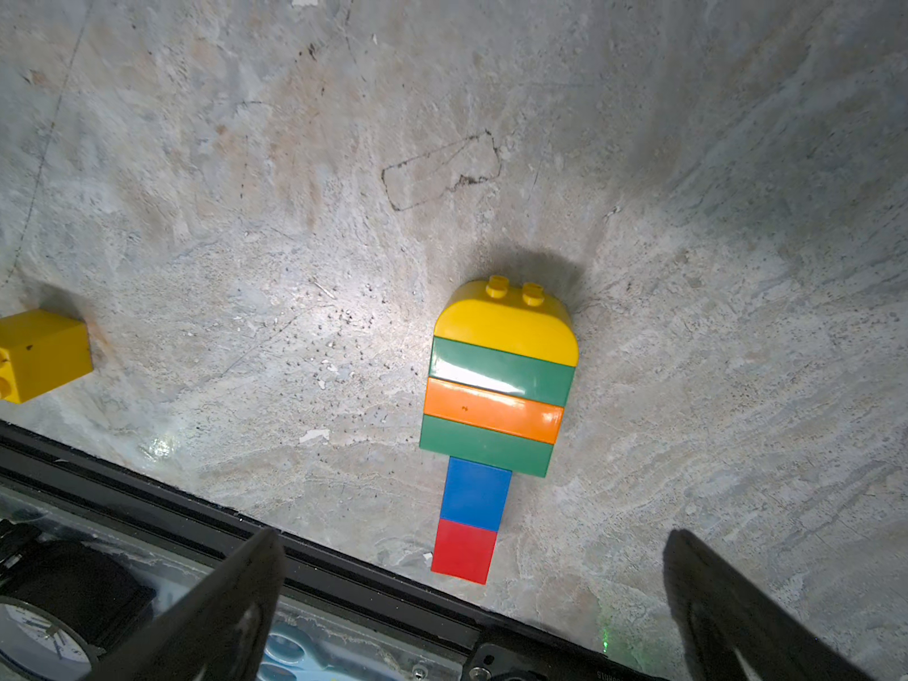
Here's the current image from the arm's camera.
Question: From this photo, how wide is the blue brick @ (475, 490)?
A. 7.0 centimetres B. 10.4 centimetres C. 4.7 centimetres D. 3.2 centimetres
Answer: D.

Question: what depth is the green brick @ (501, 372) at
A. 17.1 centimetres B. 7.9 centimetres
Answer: A.

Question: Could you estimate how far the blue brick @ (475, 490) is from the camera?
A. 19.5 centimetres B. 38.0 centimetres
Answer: A.

